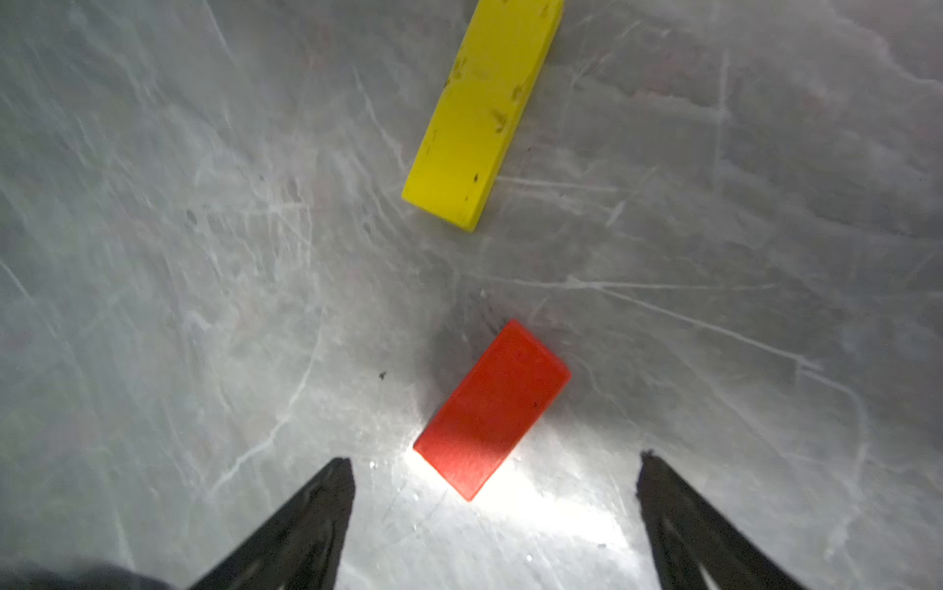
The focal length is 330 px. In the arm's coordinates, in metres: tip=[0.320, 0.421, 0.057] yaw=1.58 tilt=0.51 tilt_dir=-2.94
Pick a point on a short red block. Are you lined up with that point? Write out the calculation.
Short red block: pixel (492, 409)
Going straight down, the gripper lands at: (490, 441)
Error right in the picture ~ 0.000 m
Error up in the picture ~ 0.011 m
Picture right, in the arm's axes = (cos(yaw), sin(yaw)) = (cos(1.58), sin(1.58)) = (-0.009, 1.000)
Picture up, in the arm's axes = (-sin(yaw), cos(yaw)) = (-1.000, -0.009)
Move = error right * picture right + error up * picture up = 0.000 * (-0.009, 1.000) + 0.011 * (-1.000, -0.009) = (-0.011, 0.000) m
Goal = tip + move = (0.320, 0.421) + (-0.011, 0.000) = (0.309, 0.421) m
Distance to move = sqrt((-0.011)**2 + 0.000**2) = 0.011 m
Lined up (within 0.02 m)? 0.011 < 0.02, so yes
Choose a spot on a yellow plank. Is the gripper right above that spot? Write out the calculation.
Yellow plank: pixel (482, 109)
Going straight down, the gripper lands at: (490, 441)
Error right in the picture ~ -0.004 m
Error up in the picture ~ 0.114 m
Picture right, in the arm's axes = (cos(yaw), sin(yaw)) = (cos(1.58), sin(1.58)) = (-0.009, 1.000)
Picture up, in the arm's axes = (-sin(yaw), cos(yaw)) = (-1.000, -0.009)
Move = error right * picture right + error up * picture up = -0.004 * (-0.009, 1.000) + 0.114 * (-1.000, -0.009) = (-0.114, -0.005) m
Goal = tip + move = (0.320, 0.421) + (-0.114, -0.005) = (0.206, 0.416) m
Distance to move = sqrt((-0.114)**2 + (-0.005)**2) = 0.114 m
Lined up (within 0.02 m)? 0.114 >= 0.02, so no
